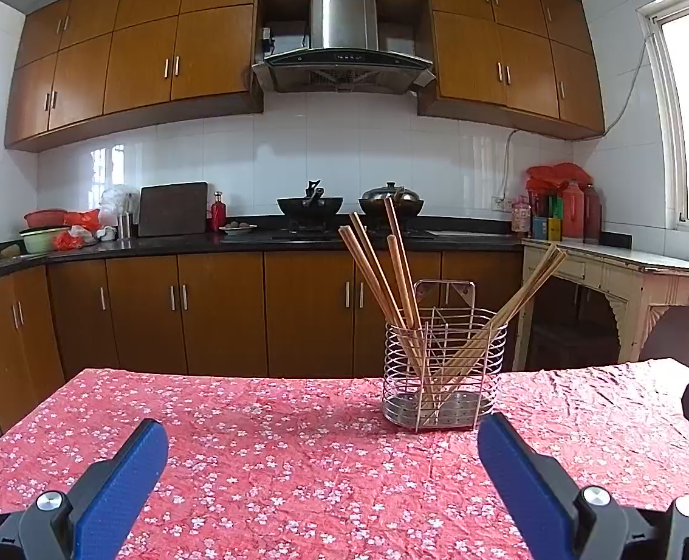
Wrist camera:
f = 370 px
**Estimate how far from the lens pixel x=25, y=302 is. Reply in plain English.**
I'd estimate 1.25 meters.

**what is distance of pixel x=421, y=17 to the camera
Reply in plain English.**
1.71 meters, roughly.

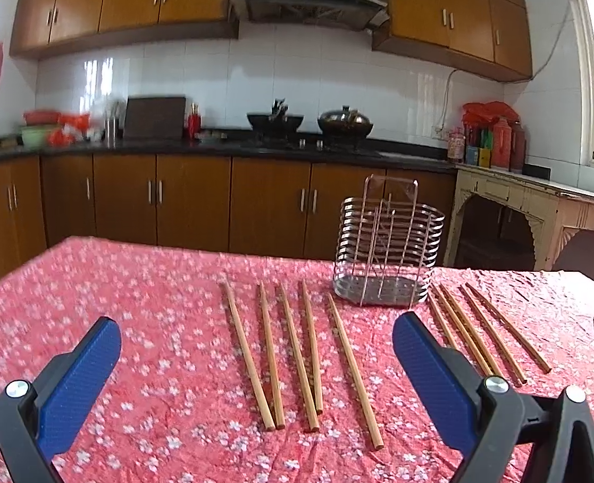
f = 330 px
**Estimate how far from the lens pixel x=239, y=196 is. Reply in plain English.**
I'd estimate 1.54 meters.

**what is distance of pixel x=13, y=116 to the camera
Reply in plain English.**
1.55 meters, roughly.

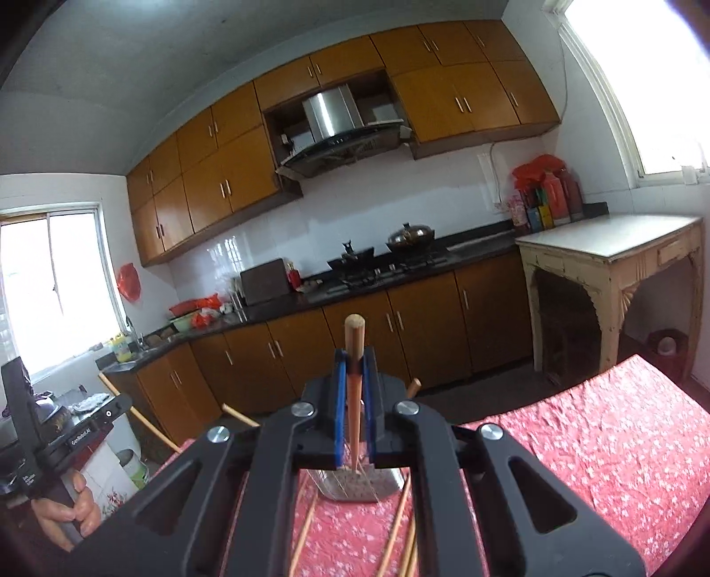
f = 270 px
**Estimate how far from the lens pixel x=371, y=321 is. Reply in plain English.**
I'd estimate 1.50 meters.

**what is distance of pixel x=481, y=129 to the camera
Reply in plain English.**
1.34 meters, roughly.

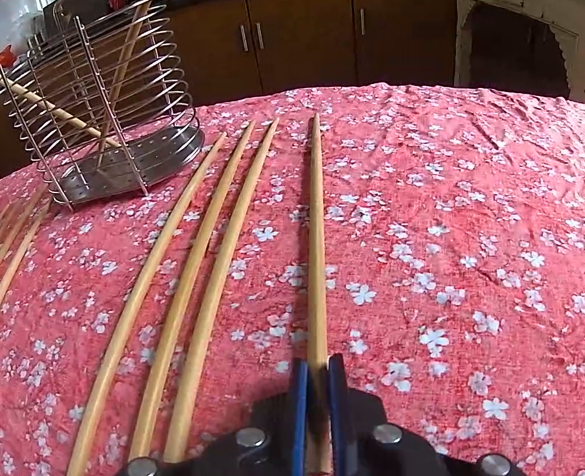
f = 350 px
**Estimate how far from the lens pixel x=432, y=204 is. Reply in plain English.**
I'd estimate 0.19 meters.

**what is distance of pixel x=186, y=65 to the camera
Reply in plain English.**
1.21 meters, roughly.

